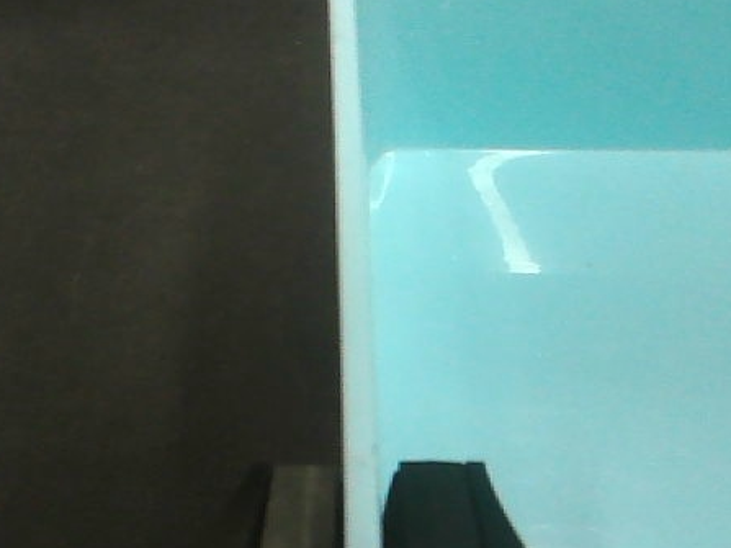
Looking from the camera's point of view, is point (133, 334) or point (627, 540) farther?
point (133, 334)

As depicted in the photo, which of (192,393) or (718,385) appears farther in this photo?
(192,393)

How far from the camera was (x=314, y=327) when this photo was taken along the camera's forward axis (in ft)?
1.517

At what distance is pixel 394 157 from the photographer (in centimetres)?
23.9

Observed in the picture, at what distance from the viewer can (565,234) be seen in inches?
8.99

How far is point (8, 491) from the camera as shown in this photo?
39.3 centimetres

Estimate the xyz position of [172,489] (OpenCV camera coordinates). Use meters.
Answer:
(-0.096, 0.108, 0.401)

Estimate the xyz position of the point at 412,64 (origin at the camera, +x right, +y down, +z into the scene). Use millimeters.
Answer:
(13, -56, 217)

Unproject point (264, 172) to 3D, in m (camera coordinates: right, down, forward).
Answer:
(-0.066, -0.066, 0.526)

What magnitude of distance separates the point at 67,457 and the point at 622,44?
326 mm

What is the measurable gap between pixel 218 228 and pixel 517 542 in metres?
0.424

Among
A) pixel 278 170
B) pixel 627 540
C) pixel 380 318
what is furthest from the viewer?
pixel 278 170

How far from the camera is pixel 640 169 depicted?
0.773 ft

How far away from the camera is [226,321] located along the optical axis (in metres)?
0.459

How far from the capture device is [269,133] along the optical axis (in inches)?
21.47

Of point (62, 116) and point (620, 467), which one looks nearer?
point (620, 467)

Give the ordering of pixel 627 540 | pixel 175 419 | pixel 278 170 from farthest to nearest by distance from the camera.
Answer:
pixel 278 170 → pixel 175 419 → pixel 627 540

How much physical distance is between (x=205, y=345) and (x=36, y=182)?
16.0 centimetres

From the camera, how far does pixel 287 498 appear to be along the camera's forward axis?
0.098m

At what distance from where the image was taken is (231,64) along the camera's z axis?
0.580 metres

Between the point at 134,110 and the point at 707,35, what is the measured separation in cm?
41.4

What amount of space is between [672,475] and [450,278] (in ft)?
0.249
